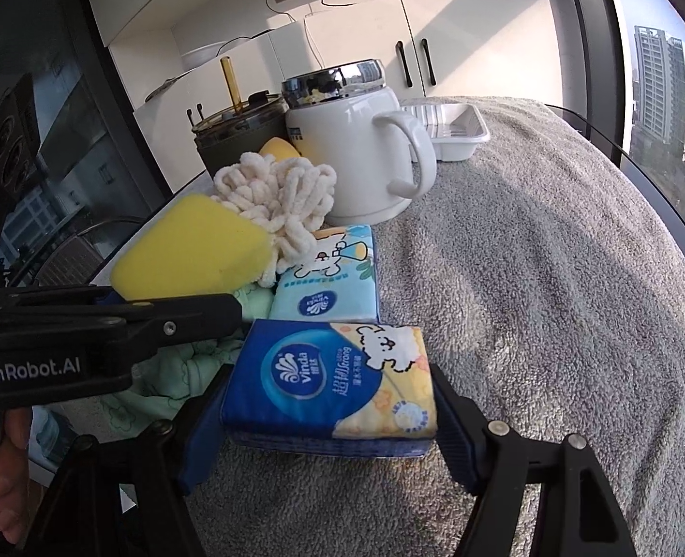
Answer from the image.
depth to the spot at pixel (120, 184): 120.5 centimeters.
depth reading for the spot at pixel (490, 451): 6.5 centimeters.
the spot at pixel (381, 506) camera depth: 8.8 centimeters.
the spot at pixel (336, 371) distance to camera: 10.0 centimeters.
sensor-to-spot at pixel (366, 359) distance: 10.4 centimeters.
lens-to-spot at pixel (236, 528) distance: 8.7 centimeters.
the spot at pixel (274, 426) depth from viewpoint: 8.6 centimeters.
